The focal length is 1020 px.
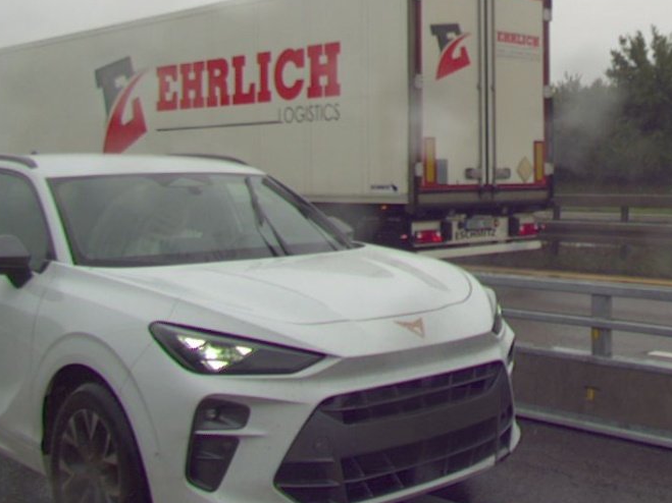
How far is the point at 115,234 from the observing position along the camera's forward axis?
258 inches

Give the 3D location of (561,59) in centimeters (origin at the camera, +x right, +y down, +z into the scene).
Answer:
(264, -221, 1168)

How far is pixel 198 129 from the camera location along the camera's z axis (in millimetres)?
15940

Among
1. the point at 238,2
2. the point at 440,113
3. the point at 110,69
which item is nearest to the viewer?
the point at 440,113

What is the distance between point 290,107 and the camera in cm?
1409

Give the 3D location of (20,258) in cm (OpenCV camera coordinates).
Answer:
(-142, 1, 507)

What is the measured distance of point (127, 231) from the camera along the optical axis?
689 cm

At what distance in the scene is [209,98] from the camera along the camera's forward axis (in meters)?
15.7

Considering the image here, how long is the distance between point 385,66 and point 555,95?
2.15 metres

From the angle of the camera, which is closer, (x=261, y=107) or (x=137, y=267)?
(x=137, y=267)

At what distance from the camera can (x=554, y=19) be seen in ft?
38.0

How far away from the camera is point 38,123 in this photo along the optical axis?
20334 millimetres

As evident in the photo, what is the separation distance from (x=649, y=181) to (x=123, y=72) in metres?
9.28

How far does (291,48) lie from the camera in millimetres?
14069

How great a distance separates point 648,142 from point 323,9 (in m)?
4.57

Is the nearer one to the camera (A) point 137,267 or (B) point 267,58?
(A) point 137,267

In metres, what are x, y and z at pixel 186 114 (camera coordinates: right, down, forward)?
(-2.26, -2.07, 16.27)

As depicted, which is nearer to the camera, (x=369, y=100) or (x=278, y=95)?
(x=369, y=100)

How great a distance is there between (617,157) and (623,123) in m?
0.43

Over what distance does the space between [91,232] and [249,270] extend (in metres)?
1.96

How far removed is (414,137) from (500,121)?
149 cm

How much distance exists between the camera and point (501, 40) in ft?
36.1

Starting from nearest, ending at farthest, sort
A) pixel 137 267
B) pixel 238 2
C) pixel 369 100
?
1. pixel 137 267
2. pixel 369 100
3. pixel 238 2
